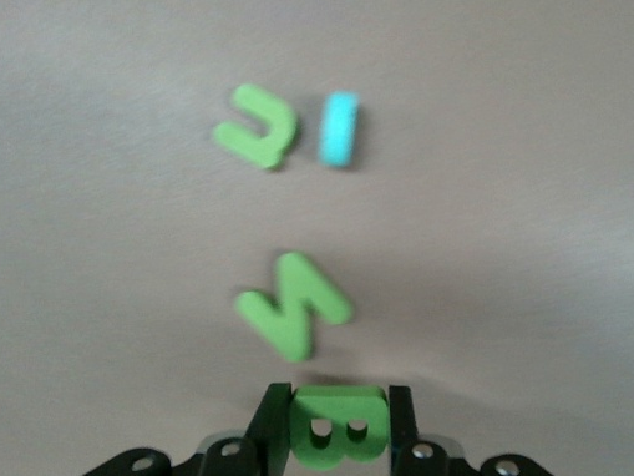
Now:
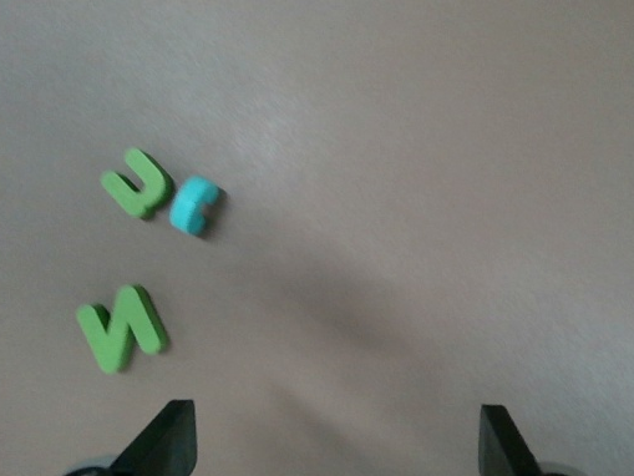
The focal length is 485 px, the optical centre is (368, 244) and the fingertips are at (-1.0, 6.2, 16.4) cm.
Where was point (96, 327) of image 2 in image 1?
[266, 313]
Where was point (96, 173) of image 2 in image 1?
[207, 131]
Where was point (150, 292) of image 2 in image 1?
[313, 255]
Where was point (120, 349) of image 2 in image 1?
[302, 331]
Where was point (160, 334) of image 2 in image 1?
[344, 299]
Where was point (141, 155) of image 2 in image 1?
[254, 89]
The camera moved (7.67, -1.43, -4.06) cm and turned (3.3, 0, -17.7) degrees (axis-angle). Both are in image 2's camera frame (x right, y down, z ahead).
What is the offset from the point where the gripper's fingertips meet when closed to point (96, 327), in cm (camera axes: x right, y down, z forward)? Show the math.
Match in image 1: (266, 313)
Lens distortion: small
Corrected for the turn = (266, 313) rotated by (-3.3, 0, 17.7) degrees = (245, 307)
Parallax in x = 245 - 96 = 149 px
Pixels from centre = 245 - 368 = -123 px
Depth = (focal length * move right - pixels from centre * move ahead) / parallax = (485 * 7.67 - (-123) * (-4.06)) / 149 = (3719.95 - 499.38) / 149 = 3220.57 / 149 = 21.6 cm
Right of the camera ~ -12.3 cm
Down from the camera ~ 3.7 cm
From the fingertips = (right, down, depth) - fingertips = (-12.3, 3.7, 21.6) - (-1.0, 6.2, 16.4) = (-11.3, -2.5, 5.2) cm
If I closed now, would that point be between the fingertips? no
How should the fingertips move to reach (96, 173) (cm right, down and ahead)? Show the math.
Match in image 1: (207, 131)
Lens distortion: small
Corrected for the turn = (207, 131) rotated by (-3.3, 0, 17.7) degrees = (246, 117)
Parallax in x = 246 - 96 = 150 px
Pixels from centre = 246 - 368 = -122 px
Depth = (focal length * move right - pixels from centre * move ahead) / parallax = (485 * 7.67 - (-122) * (-4.06)) / 150 = (3719.95 - 495.32) / 150 = 3224.63 / 150 = 21.5 cm
Right of the camera ~ -12.2 cm
Down from the camera ~ -3.2 cm
From the fingertips = (right, down, depth) - fingertips = (-12.2, -3.2, 21.5) - (-1.0, 6.2, 16.4) = (-11.2, -9.4, 5.1) cm
If I closed now, would that point be between the fingertips? no
